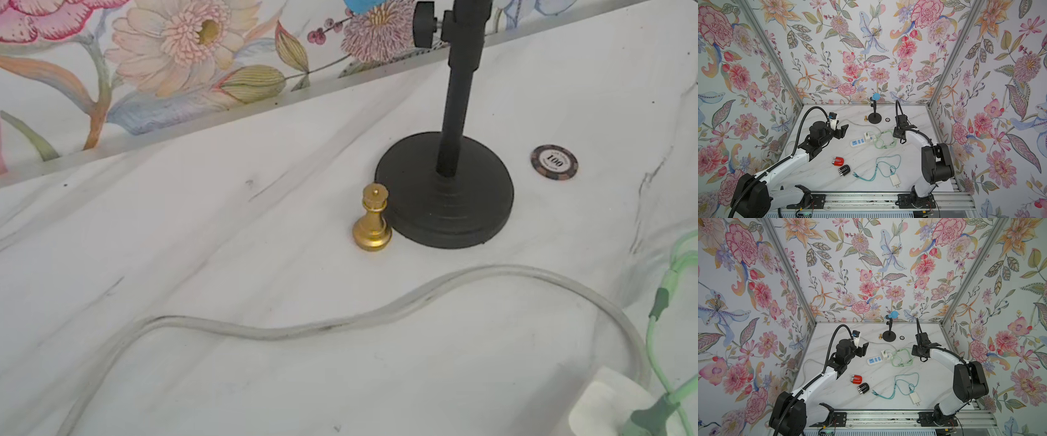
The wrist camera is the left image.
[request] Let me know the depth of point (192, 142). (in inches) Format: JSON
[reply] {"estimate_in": 19.2}
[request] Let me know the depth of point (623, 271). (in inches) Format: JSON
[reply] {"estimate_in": 16.2}
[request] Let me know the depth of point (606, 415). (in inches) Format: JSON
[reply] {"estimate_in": 10.2}
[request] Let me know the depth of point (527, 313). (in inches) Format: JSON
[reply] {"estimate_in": 15.2}
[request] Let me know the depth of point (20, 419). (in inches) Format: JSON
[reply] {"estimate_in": 13.3}
